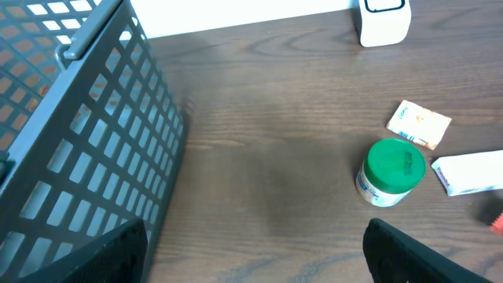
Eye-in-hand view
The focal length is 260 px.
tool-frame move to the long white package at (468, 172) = right by 29.4 cm, then down by 11.8 cm, then forward by 22.2 cm
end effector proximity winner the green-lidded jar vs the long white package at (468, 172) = the green-lidded jar
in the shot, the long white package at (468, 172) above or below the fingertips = above
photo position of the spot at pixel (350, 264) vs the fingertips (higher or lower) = lower
